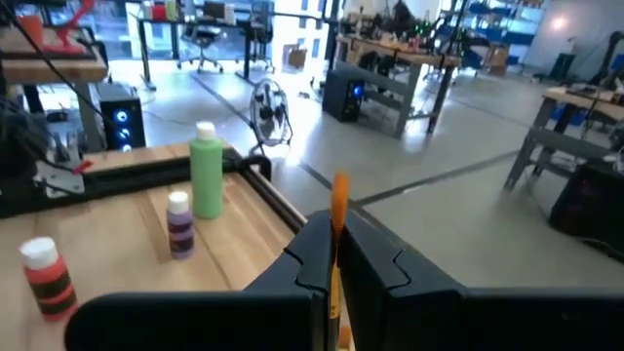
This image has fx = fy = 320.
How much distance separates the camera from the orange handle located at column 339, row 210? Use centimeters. 9.9 centimeters, roughly.
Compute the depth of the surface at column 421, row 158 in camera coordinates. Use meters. Close to 2.962 meters.
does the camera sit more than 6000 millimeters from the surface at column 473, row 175 no
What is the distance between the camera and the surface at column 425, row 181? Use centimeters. 258.5 centimeters.
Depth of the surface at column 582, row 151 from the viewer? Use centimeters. Looks like 218.0 centimeters.
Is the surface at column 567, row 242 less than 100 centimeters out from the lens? no
